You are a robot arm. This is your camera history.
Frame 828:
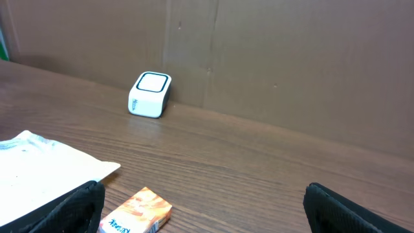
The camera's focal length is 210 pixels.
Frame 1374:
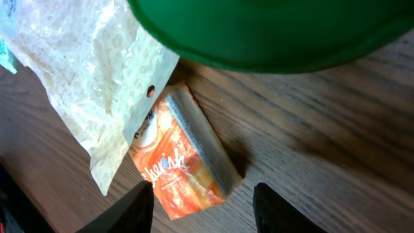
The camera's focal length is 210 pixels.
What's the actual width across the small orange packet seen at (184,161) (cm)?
around 5.4cm
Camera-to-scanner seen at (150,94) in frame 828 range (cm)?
around 53.3cm
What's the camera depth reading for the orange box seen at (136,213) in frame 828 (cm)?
around 25.7cm
